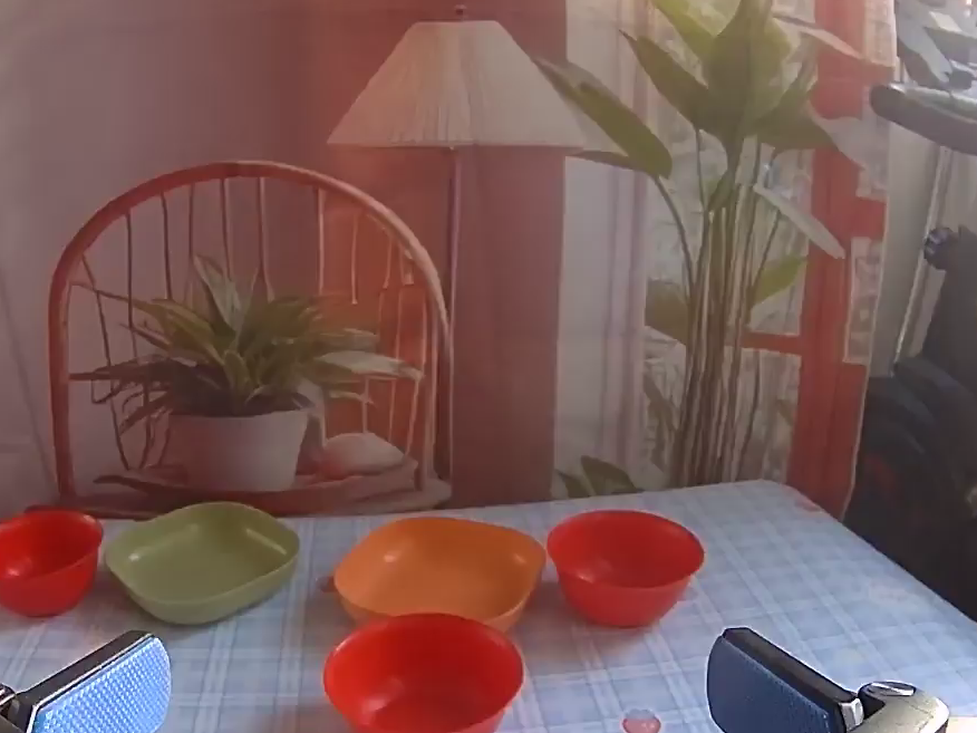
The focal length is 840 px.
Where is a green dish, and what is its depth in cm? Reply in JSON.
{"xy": [200, 565], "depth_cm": 68.7}
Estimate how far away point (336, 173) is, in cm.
76.4
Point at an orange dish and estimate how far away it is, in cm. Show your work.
Pixel: (417, 565)
Edge pixels: (339, 564), (539, 578)
Apparent size = √((539 - 339)² + (578 - 564)²) = 200 px
Real size ≈ 15.5 cm
Depth = focal length × real size / apparent size = 840 × 15.5 / 200 = 65.1 cm
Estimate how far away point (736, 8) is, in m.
0.735
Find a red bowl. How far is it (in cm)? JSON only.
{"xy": [423, 685], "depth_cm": 52.8}
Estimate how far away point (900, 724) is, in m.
0.081
